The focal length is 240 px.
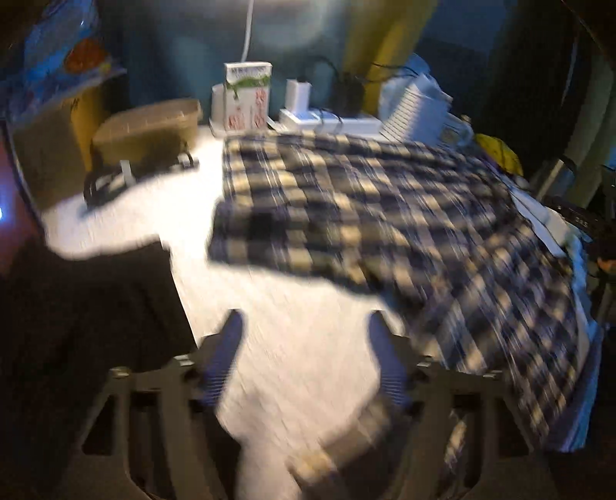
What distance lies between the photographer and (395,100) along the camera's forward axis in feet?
1.104

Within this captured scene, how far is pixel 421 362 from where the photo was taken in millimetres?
74

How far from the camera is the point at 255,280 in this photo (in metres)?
0.178

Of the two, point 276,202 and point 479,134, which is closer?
point 276,202

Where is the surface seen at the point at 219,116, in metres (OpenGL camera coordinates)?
(-0.131, 0.212, -0.302)

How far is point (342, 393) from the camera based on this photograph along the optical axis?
5.33 inches

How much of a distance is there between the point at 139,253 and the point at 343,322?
0.160 meters

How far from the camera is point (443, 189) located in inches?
10.81

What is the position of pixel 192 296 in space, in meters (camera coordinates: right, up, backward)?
(-0.083, -0.031, -0.159)

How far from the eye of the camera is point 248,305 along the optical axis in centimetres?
16.4

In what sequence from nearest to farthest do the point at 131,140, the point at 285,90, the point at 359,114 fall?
1. the point at 131,140
2. the point at 285,90
3. the point at 359,114

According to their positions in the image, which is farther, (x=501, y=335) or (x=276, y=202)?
(x=276, y=202)

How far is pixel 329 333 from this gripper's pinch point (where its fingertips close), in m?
0.041

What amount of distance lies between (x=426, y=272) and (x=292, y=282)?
112 millimetres

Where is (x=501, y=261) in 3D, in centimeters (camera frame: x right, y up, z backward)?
(21.7, -0.7, -19.5)

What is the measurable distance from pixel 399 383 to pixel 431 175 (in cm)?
31.5

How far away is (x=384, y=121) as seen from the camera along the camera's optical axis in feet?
1.271

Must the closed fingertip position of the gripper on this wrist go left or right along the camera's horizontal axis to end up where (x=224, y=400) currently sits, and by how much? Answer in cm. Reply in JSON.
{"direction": "left", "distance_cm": 5.0}

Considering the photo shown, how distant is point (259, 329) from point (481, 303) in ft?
0.593

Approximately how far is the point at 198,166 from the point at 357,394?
0.289 metres

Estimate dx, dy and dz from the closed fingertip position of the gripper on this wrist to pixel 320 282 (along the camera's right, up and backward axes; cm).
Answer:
(1.2, 1.3, -5.5)

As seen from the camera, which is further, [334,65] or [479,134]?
[479,134]

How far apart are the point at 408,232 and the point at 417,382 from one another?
17.0 centimetres

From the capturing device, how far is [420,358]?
0.077 m

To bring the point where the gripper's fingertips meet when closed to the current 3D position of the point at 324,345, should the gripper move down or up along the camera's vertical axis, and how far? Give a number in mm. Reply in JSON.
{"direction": "down", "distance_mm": 27}

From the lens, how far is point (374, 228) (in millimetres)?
205

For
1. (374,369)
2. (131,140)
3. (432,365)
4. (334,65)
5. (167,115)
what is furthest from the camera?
(334,65)
